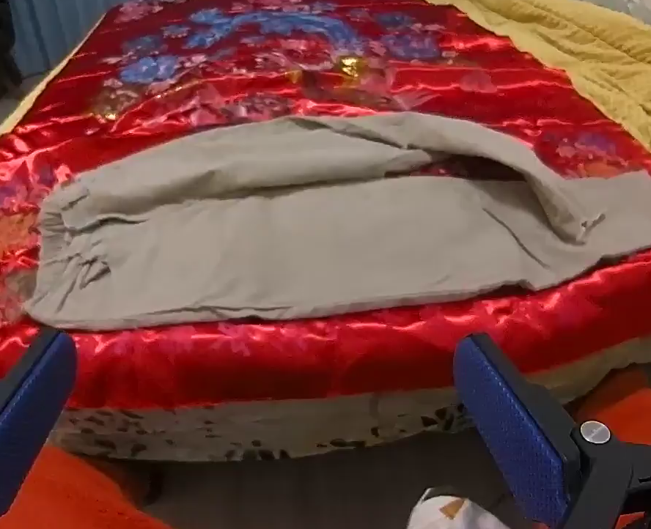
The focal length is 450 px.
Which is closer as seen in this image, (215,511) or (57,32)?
(215,511)

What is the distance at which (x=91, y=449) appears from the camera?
21.25 inches

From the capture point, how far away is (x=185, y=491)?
758mm

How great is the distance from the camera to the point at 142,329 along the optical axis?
424 mm

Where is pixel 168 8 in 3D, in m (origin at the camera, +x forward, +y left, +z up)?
(1.474, 0.587, 0.984)

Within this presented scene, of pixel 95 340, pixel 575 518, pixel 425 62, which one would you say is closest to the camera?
pixel 575 518

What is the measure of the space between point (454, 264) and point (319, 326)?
17.7 cm

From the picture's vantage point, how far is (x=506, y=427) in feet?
0.316

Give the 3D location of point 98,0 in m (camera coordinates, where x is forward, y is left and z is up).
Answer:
(2.141, 1.339, 1.576)

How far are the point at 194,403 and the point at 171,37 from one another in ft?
3.809

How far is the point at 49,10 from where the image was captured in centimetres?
209.6

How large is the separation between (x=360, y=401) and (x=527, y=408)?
43.0 centimetres

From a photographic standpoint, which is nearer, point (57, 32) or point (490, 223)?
point (490, 223)

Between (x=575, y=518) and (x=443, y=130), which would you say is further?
(x=443, y=130)

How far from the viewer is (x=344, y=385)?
42.6 cm

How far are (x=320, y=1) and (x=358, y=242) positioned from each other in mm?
1279

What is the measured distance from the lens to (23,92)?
2.188m

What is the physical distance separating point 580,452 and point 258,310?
378 millimetres

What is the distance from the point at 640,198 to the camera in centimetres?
58.4

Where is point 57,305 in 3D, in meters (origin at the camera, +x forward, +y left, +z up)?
(0.430, 0.286, -0.052)

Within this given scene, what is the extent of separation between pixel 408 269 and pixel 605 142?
0.535 meters

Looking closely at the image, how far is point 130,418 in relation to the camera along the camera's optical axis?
47.6 cm

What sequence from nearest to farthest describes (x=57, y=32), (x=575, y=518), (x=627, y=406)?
(x=575, y=518), (x=627, y=406), (x=57, y=32)
